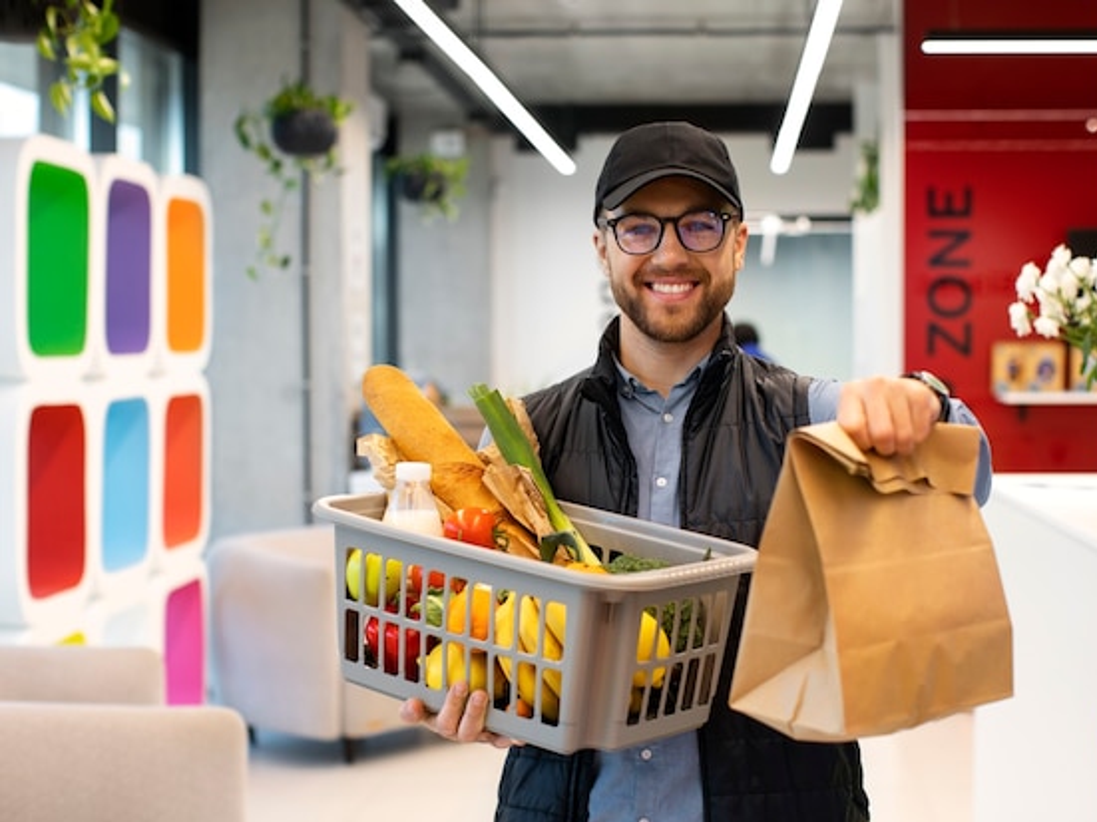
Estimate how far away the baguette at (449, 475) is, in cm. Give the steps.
Edge pixels: (367, 369), (538, 557)
Actual size ≈ 30.2 cm
Size in the image = sqrt((538 - 367)^2 + (557 - 369)^2) = 254 px
Focal length ≈ 1510 px
Depth = focal length * actual size / size in the image = 1510 * 30.2 / 254 = 179.5 cm
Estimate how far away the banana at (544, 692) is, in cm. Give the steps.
Edge pixels: (518, 664), (555, 722)
Actual size ≈ 6.8 cm
Size in the image = sqrt((555 - 518)^2 + (722 - 664)^2) = 69 px
Depth = focal length * actual size / size in the image = 1510 * 6.8 / 69 = 148.8 cm
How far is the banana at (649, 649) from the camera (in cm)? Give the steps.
Edge pixels: (649, 612), (639, 688)
Actual size ≈ 7.5 cm
Size in the image = sqrt((649 - 639)^2 + (688 - 612)^2) = 77 px
Depth = focal length * actual size / size in the image = 1510 * 7.5 / 77 = 147.1 cm
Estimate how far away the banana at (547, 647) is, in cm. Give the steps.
Edge pixels: (525, 596), (557, 696)
Actual size ≈ 10.3 cm
Size in the image = sqrt((557 - 525)^2 + (696 - 596)^2) = 105 px
Depth = focal length * actual size / size in the image = 1510 * 10.3 / 105 = 148.1 cm
